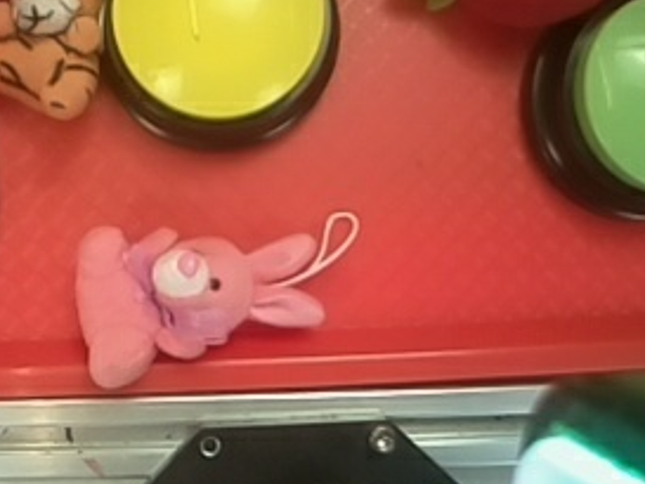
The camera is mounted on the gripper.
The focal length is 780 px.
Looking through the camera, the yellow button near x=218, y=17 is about 25.6 cm away.
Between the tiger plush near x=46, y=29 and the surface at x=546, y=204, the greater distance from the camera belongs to the surface at x=546, y=204.
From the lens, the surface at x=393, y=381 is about 28.7 cm away.
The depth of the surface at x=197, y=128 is 27.0 cm.
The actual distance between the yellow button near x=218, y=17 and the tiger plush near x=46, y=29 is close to 5.9 cm.
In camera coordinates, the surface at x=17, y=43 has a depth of 25.9 cm.
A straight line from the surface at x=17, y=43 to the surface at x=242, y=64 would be 7.9 cm long.
